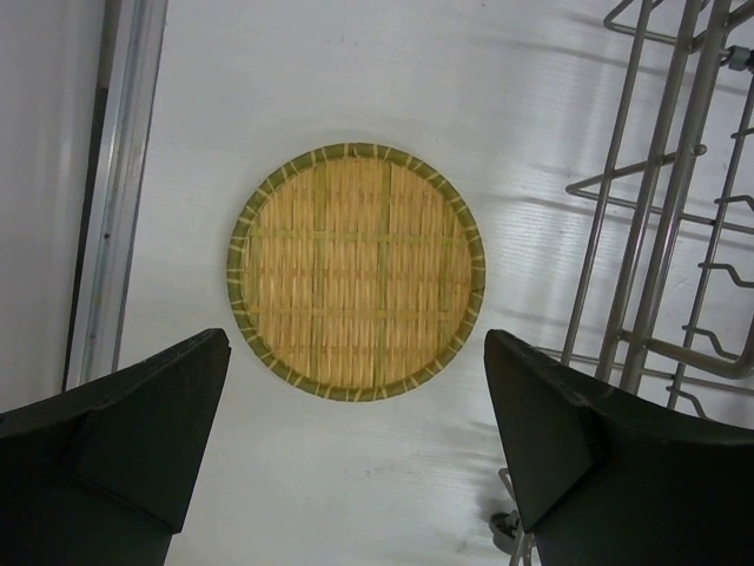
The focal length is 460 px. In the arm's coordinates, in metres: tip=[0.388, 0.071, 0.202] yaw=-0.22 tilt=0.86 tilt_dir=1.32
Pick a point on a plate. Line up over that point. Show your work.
Plate: pixel (356, 271)
Spot straight below the gripper: (363, 305)
Offset right in the picture ~ -0.004 m
Offset up in the picture ~ 0.025 m
Picture right, in the arm's axes = (cos(yaw), sin(yaw)) = (cos(-0.22), sin(-0.22)) = (0.976, -0.218)
Picture up, in the arm's axes = (-sin(yaw), cos(yaw)) = (0.218, 0.976)
Move = offset right * picture right + offset up * picture up = -0.004 * (0.976, -0.218) + 0.025 * (0.218, 0.976) = (0.002, 0.025) m
New position = tip + move = (0.388, 0.071) + (0.002, 0.025) = (0.390, 0.096) m
Distance to move = sqrt(0.002**2 + 0.025**2) = 0.025 m
Lined up before the move (within 0.02 m)? 0.025 >= 0.02, so no
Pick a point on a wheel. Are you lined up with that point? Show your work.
Wheel: pixel (506, 532)
Spot straight below the gripper: (363, 305)
Offset right in the picture ~ 0.102 m
Offset up in the picture ~ -0.167 m
Picture right, in the arm's axes = (cos(yaw), sin(yaw)) = (cos(-0.22), sin(-0.22)) = (0.976, -0.218)
Picture up, in the arm's axes = (-sin(yaw), cos(yaw)) = (0.218, 0.976)
Move = offset right * picture right + offset up * picture up = 0.102 * (0.976, -0.218) + (-0.167) * (0.218, 0.976) = (0.063, -0.185) m
New position = tip + move = (0.388, 0.071) + (0.063, -0.185) = (0.451, -0.114) m
Distance to move = sqrt(0.063**2 + (-0.185)**2) = 0.195 m
Lined up (within 0.02 m)? 0.195 >= 0.02, so no
